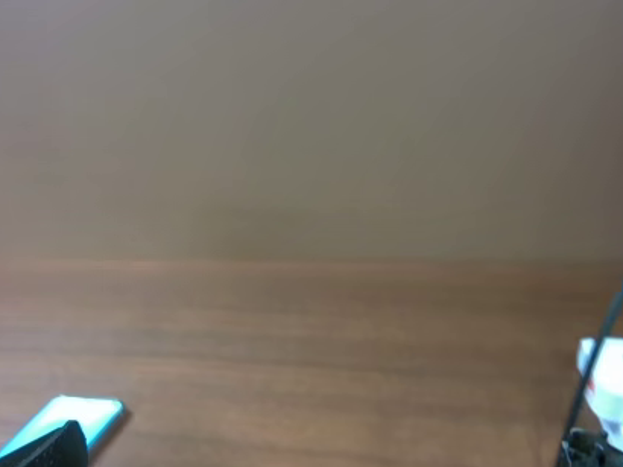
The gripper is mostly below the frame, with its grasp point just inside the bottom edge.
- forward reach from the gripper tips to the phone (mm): 238
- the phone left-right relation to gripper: left
